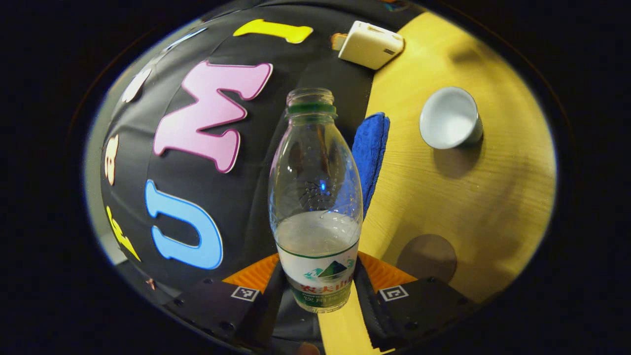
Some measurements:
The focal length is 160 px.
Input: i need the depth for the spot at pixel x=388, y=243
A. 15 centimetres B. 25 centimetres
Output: B.
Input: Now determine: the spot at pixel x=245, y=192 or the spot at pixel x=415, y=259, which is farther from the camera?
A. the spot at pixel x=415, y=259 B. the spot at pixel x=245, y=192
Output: B.
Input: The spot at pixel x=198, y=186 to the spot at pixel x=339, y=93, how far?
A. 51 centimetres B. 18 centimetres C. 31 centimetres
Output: A.
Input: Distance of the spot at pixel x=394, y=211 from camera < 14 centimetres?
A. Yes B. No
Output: B.
